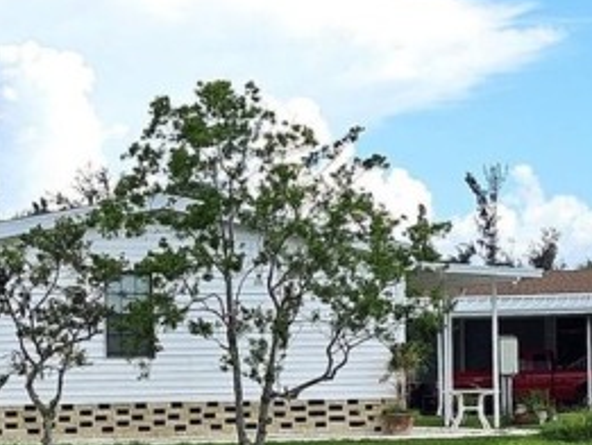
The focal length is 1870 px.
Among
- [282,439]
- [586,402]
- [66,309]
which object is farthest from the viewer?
[586,402]

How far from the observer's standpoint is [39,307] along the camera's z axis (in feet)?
96.2

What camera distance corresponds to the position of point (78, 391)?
35.9 m

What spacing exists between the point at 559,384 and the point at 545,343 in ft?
16.1

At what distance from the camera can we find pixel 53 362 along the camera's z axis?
36.0m

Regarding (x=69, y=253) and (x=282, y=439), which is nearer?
(x=69, y=253)

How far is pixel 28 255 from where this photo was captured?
33.7 m

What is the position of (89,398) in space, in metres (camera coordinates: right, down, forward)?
(-3.90, 3.34, 35.96)

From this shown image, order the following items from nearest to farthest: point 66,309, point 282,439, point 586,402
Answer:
point 66,309 < point 282,439 < point 586,402

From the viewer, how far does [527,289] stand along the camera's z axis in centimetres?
5422

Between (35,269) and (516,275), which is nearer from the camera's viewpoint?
(35,269)

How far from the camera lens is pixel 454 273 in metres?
38.3

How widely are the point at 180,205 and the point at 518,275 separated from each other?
874 cm

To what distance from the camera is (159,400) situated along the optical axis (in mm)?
36303

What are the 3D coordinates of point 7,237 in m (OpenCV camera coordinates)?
(-4.92, 0.27, 32.89)

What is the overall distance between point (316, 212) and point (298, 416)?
7.66 meters

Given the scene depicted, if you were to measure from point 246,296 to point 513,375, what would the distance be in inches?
443

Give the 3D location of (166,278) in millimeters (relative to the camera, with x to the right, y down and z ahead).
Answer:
(-2068, 902, 30515)

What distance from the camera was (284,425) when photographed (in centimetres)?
3682

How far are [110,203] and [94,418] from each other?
737cm

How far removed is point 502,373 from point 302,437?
22.3 ft

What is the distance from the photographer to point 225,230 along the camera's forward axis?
31.5 metres

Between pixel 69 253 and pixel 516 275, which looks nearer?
pixel 69 253
